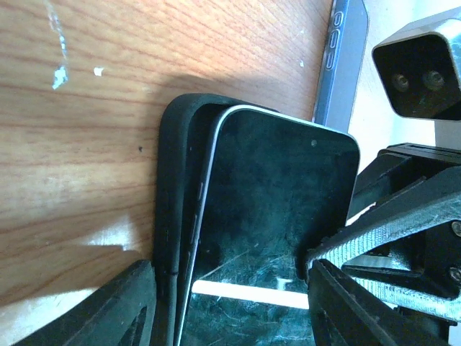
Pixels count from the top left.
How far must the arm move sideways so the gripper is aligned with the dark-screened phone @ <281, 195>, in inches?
0.8in right
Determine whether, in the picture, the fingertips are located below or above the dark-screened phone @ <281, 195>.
below
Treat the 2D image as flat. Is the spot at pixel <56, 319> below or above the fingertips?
below
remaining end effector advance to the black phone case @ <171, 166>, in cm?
1.0cm
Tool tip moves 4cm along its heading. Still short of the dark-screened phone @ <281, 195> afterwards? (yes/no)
no
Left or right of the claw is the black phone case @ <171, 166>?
left
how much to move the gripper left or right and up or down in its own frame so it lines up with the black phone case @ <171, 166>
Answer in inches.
0.8in left, then 1.4in up
